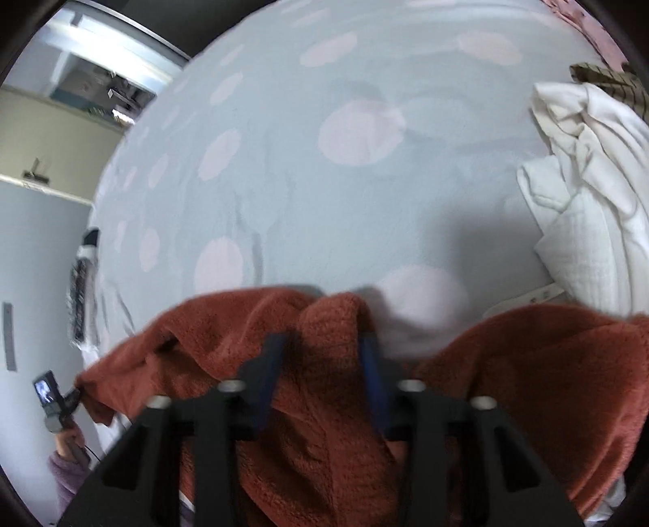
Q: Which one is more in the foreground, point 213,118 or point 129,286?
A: point 213,118
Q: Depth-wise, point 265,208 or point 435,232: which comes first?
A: point 435,232
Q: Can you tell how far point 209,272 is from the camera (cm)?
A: 20.1 cm
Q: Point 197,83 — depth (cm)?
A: 33.1 cm
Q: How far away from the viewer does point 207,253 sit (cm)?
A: 20.5 cm
